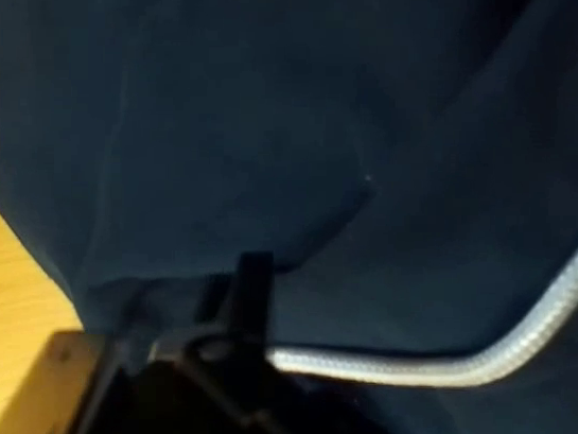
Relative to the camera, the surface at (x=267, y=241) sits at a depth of 7 inches.
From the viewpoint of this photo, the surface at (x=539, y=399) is 6 inches away.
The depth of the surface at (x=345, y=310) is 6 inches.
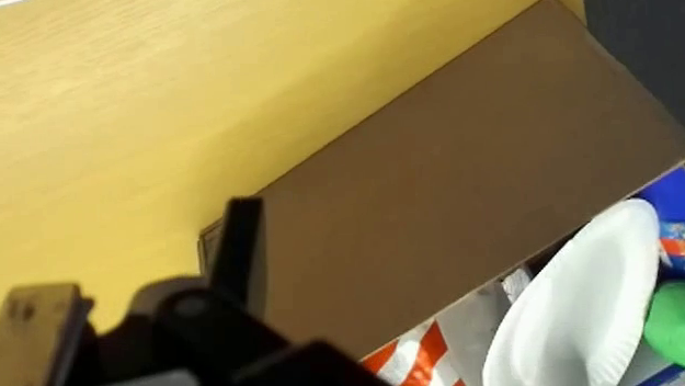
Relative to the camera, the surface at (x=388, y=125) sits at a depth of 32 inches.
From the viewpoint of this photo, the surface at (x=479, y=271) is 25 inches away.
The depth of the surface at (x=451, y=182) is 28 inches.
